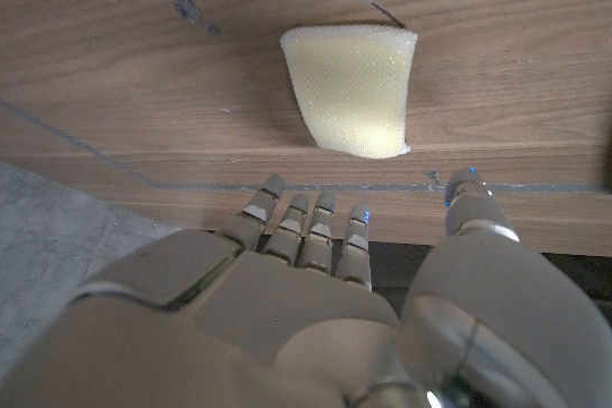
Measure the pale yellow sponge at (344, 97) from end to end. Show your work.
Real span ≈ 8.4 cm
Edges: (342, 151), (349, 24)
Span in the image = √((349 - 342)² + (151 - 24)²) = 127 px
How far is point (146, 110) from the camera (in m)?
0.222
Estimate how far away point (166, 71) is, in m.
0.180
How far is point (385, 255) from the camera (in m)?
0.510
